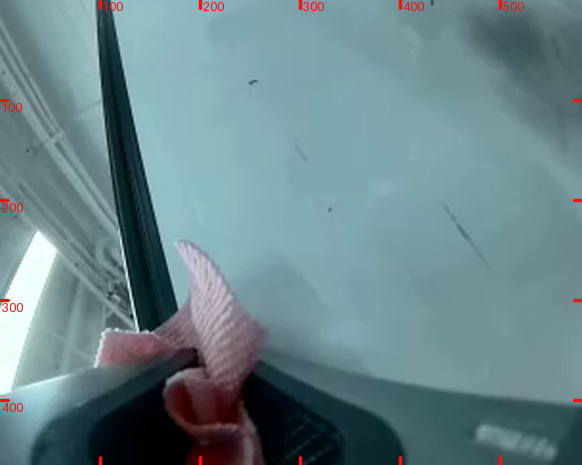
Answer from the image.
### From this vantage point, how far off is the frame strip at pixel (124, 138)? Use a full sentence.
The distance between the lens and the frame strip at pixel (124, 138) is 149 mm.

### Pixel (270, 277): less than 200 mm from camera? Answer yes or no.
Yes

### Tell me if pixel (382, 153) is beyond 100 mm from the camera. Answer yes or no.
Yes

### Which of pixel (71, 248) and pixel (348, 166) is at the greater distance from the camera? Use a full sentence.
In terms of distance to the camera, between pixel (71, 248) and pixel (348, 166) the larger belongs to pixel (71, 248).

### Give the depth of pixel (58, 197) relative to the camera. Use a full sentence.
In this image, the depth of pixel (58, 197) is roughly 2007 mm.

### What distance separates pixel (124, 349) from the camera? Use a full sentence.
The camera depth at pixel (124, 349) is 89 mm.

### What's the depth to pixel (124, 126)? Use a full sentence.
From where the picture was taken, pixel (124, 126) is about 153 mm away.

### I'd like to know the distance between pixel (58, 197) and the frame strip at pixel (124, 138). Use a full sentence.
In the real scene, pixel (58, 197) and the frame strip at pixel (124, 138) are separated by 2712 mm, point to point.

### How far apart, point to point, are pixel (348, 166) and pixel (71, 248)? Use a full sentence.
The segment joining pixel (348, 166) and pixel (71, 248) has a length of 2789 mm.

